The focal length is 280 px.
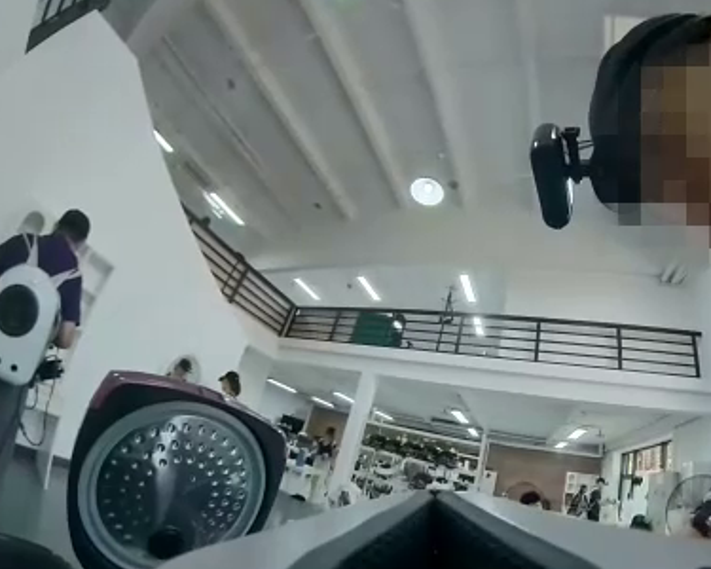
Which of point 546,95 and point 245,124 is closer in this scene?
point 546,95

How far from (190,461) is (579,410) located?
20.625 feet

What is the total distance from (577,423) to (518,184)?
532.1cm

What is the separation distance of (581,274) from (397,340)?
3.795 metres

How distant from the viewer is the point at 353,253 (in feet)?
24.082

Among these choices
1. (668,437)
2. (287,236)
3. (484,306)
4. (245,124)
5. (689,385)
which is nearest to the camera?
(689,385)

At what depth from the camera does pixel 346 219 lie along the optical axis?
26.524 feet

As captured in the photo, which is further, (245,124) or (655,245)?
(245,124)

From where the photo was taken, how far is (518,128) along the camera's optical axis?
14.297ft

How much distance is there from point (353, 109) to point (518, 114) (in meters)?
3.054

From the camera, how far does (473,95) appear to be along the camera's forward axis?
432.9cm

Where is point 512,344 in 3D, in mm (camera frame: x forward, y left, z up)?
(4126, -2550, -910)

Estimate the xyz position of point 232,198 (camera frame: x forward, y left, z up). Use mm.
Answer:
(8446, 3559, 2531)

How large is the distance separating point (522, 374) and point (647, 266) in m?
3.320

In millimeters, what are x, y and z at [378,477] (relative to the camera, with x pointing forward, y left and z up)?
(3917, -242, -3043)

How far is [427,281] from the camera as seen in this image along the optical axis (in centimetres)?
755.4

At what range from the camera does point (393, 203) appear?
7228mm

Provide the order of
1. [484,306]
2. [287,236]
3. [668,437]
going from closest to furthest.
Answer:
[668,437], [484,306], [287,236]

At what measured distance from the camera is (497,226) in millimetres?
5671

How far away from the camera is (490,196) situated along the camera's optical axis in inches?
226.39

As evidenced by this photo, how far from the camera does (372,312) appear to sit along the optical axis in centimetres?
602.5

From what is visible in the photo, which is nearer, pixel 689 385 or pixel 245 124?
pixel 689 385

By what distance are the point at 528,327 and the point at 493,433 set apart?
189.66 inches
